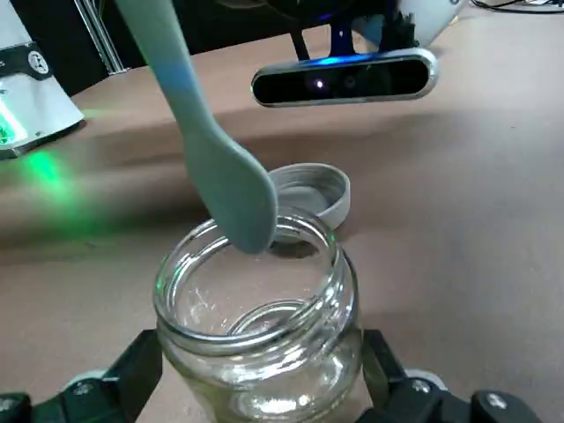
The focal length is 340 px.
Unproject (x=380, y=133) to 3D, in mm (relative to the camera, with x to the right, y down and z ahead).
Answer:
(104, -85, 364)

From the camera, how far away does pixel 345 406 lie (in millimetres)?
148

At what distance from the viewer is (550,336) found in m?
0.154

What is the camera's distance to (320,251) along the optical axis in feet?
0.465

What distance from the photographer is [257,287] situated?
0.214 metres

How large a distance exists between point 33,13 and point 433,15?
1071 mm

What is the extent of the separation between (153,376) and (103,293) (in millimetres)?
136

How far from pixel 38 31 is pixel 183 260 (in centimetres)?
110.0

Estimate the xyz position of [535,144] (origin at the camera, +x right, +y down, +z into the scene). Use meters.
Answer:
(0.212, -0.058, 0.285)

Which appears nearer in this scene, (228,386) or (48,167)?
(228,386)

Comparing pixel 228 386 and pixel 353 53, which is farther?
pixel 353 53

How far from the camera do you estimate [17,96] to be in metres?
0.569

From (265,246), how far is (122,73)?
4.254 feet

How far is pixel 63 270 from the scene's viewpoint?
0.904ft

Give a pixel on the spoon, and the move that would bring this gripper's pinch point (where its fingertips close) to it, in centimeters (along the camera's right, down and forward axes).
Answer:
(207, 149), offset (-1.8, -7.7, -3.7)

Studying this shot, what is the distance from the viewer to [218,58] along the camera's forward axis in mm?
1001

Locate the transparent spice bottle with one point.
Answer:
(256, 325)

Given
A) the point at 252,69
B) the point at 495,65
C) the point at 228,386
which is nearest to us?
the point at 228,386

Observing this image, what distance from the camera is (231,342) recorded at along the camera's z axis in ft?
0.362

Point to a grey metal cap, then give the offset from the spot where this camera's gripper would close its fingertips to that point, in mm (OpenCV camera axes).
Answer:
(308, 192), offset (30, -71, 126)
